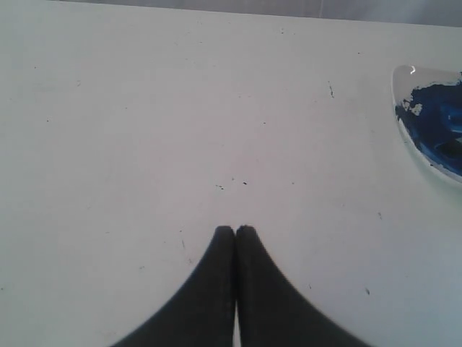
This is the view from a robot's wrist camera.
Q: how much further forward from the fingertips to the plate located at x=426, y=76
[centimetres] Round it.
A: 36cm in the pointing direction.
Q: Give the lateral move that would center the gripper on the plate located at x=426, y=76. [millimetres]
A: 245mm to the right or so.
